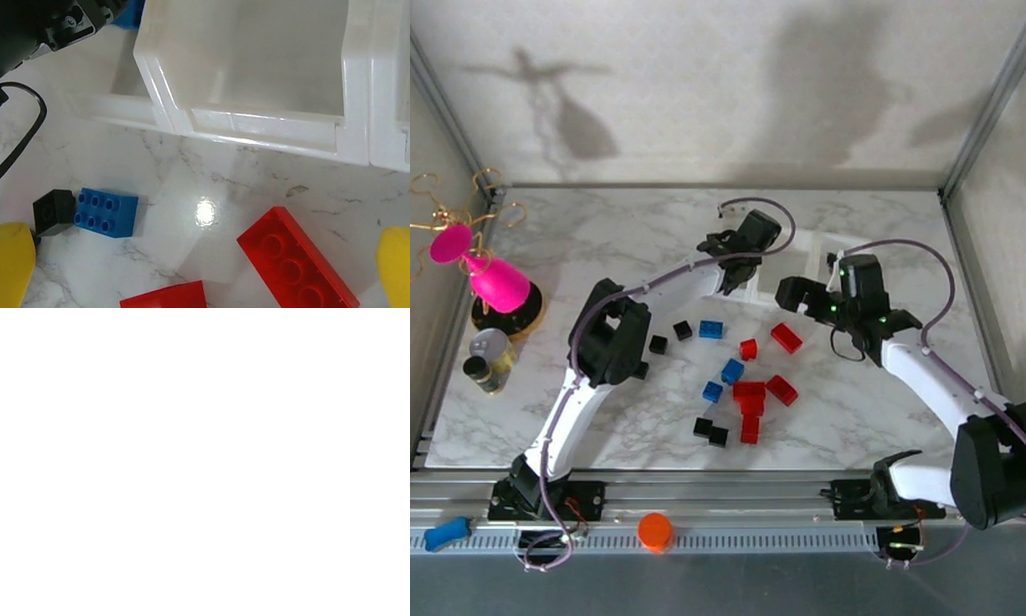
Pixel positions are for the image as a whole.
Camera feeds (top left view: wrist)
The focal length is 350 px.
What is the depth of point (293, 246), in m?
0.193
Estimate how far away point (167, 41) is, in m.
0.211
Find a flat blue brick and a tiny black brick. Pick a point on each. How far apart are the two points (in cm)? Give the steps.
Flat blue brick: pixel (106, 210), depth ≈ 27.3 cm
Tiny black brick: pixel (52, 210), depth ≈ 30.2 cm
Gap across the image ≈ 5.5 cm
Depth gap = 30.2 - 27.3 = 2.9 cm
Straight-line distance = √(gap across the image² + depth gap²) = √(5.5² + 2.9²) = 6.2 cm
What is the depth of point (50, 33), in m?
0.171
